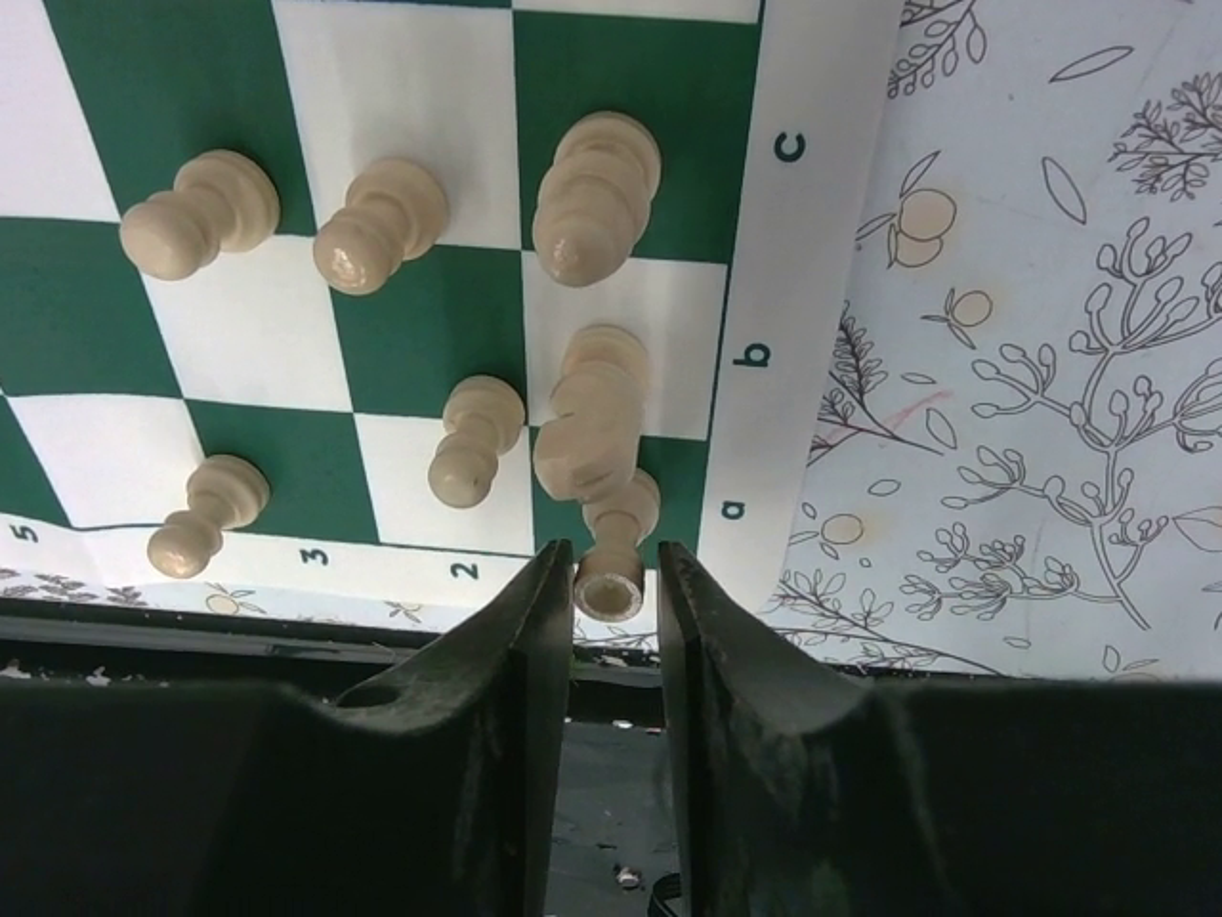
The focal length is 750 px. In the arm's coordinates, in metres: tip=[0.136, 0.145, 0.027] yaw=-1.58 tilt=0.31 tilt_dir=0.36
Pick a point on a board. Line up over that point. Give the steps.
Board: at (134, 377)
Where the gripper would land: (609, 563)
Offset right in the picture: about -0.101 m
Offset up in the picture: about 0.029 m
Picture right, in the arm's axes = (cos(yaw), sin(yaw)) = (cos(-1.58), sin(-1.58)) = (-0.009, -1.000)
Picture up, in the arm's axes = (-sin(yaw), cos(yaw)) = (1.000, -0.009)
Move = offset right * picture right + offset up * picture up = -0.101 * (-0.009, -1.000) + 0.029 * (1.000, -0.009) = (0.030, 0.101) m
Goal = tip + move = (0.136, 0.145) + (0.030, 0.101) = (0.166, 0.246) m
Distance to move = sqrt(0.030^2 + 0.101^2) = 0.105 m
Lined up to begin with (within 0.02 m)? 0.105 >= 0.02, so no
